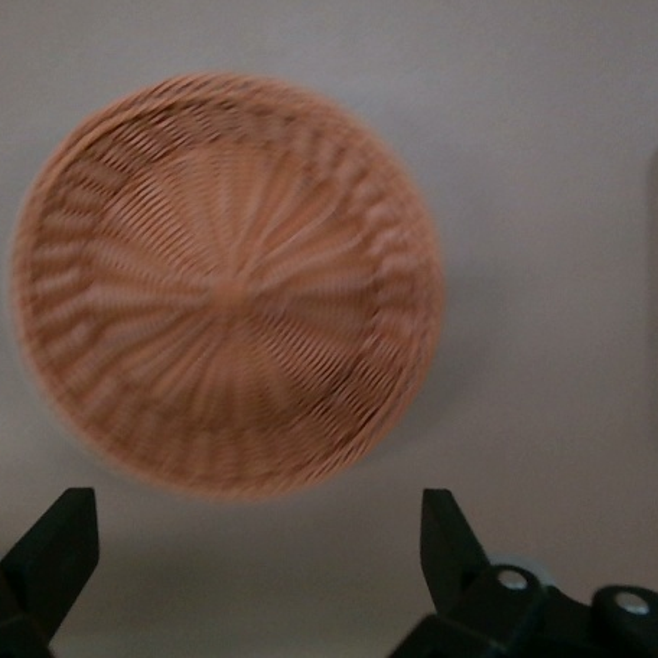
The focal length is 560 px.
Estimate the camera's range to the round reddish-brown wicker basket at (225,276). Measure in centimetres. 41.9 cm
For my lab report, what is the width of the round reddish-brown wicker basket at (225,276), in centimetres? 29.1 cm
